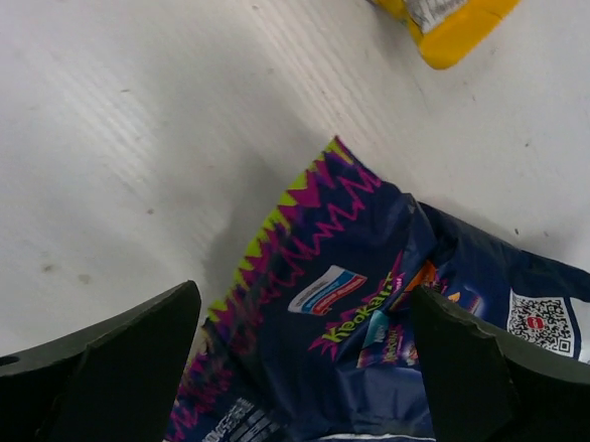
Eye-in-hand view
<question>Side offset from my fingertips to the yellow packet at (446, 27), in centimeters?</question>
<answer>Looks like 5.1cm right.</answer>
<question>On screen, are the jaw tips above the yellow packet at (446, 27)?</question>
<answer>No.</answer>
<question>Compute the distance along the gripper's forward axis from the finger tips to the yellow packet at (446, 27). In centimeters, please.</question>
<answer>Roughly 6.9cm.</answer>
